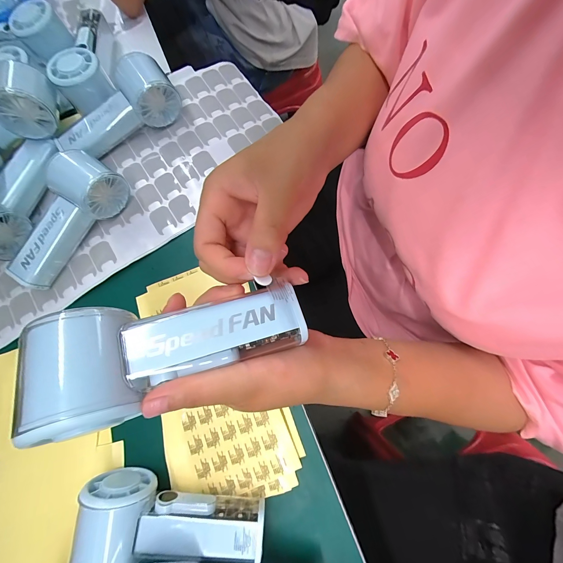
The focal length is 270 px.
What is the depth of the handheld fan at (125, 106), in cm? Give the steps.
Edges: (140, 52), (61, 151)
Physical size ≈ 15.5 cm
Apparent size = √((140 - 61)² + (151 - 52)²) = 127 px
Depth = focal length · physical size / apparent size = 270 · 15.5 / 127 = 33.0 cm
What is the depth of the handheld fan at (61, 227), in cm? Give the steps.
Edges: (99, 161), (19, 283)
Physical size ≈ 16.3 cm
Apparent size = √((99 - 19)² + (283 - 161)²) = 146 px
Depth = focal length · physical size / apparent size = 270 · 16.3 / 146 = 30.1 cm
